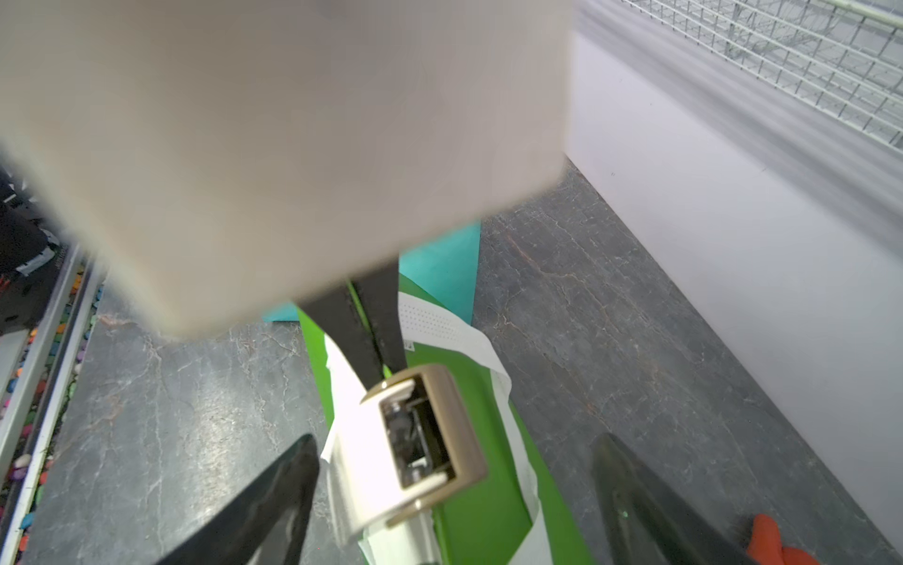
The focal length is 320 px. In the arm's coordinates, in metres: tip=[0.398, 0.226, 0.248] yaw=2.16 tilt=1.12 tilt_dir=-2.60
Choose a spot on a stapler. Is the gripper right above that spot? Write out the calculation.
Stapler: at (420, 439)
Spot straight below the gripper: (456, 455)
Gap right in the image: about -0.011 m
Gap up in the image: about 0.000 m
Image right, in the arm's axes = (cos(yaw), sin(yaw)) = (cos(2.16), sin(2.16)) = (-0.556, 0.831)
Image up, in the arm's axes = (-sin(yaw), cos(yaw)) = (-0.831, -0.556)
Move = gap right * image right + gap up * image up = -0.011 * (-0.556, 0.831) + 0.000 * (-0.831, -0.556) = (0.006, -0.009) m
Target = tip + move = (0.398, 0.226) + (0.006, -0.009) = (0.404, 0.217) m
Distance to move = sqrt(0.006^2 + (-0.009)^2) = 0.011 m
Lined up (within 0.02 m)? 0.011 < 0.02, so yes
